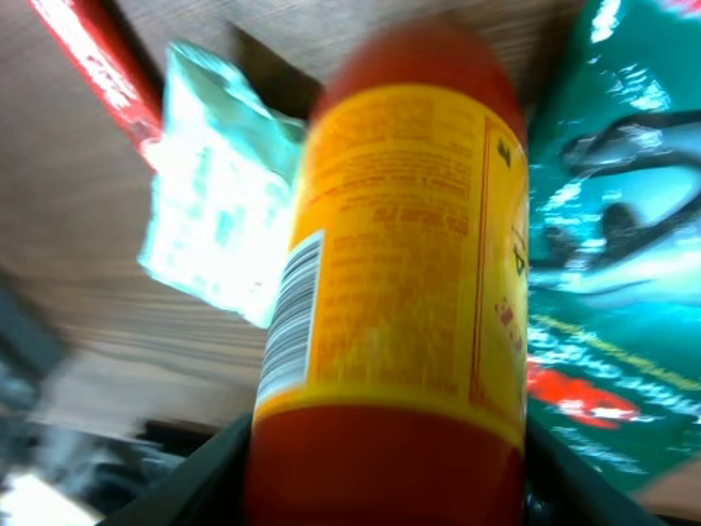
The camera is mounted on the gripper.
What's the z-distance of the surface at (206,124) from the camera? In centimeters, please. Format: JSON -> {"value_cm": 17.3}
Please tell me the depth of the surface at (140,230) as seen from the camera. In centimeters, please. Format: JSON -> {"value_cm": 28.8}
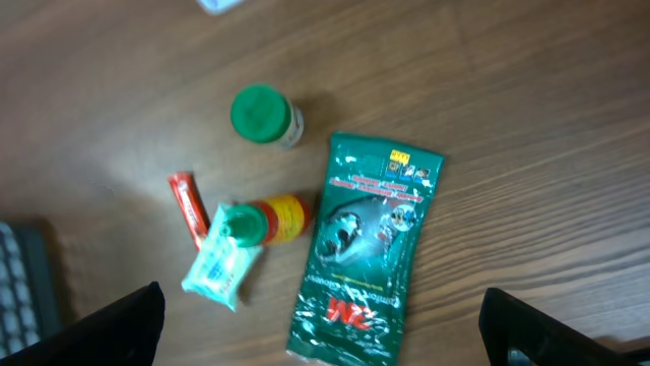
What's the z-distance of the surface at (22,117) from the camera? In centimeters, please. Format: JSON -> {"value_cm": 54.7}
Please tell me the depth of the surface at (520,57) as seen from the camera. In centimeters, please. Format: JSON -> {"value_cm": 39.2}
